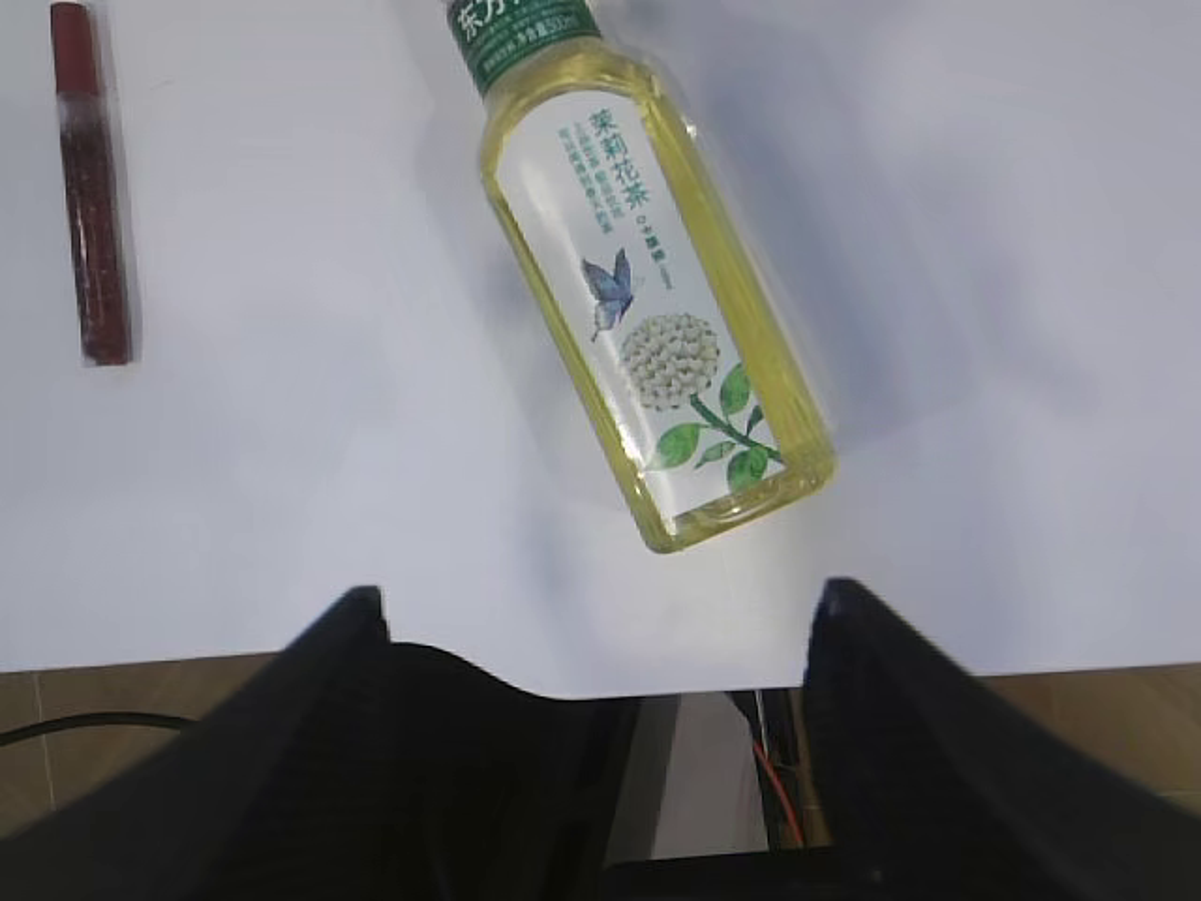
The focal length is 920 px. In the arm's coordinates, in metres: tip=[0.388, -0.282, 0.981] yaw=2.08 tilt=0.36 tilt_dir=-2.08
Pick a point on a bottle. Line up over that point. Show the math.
Bottle: pixel (644, 280)
Going straight down, the gripper lands at: (678, 454)
Gap right in the picture ≈ -0.010 m
Gap up in the picture ≈ 0.046 m
Picture right, in the arm's axes = (cos(yaw), sin(yaw)) = (cos(2.08), sin(2.08)) = (-0.487, 0.873)
Picture up, in the arm's axes = (-sin(yaw), cos(yaw)) = (-0.873, -0.487)
Move = gap right · picture right + gap up · picture up = -0.010 · (-0.487, 0.873) + 0.046 · (-0.873, -0.487) = (-0.035, -0.031) m
Goal = tip + move = (0.388, -0.282) + (-0.035, -0.031) = (0.353, -0.313) m
Length of the move = √((-0.035)² + (-0.031)²) = 0.047 m
Lined up before the move (within 0.02 m)? 0.047 ≥ 0.02, so no
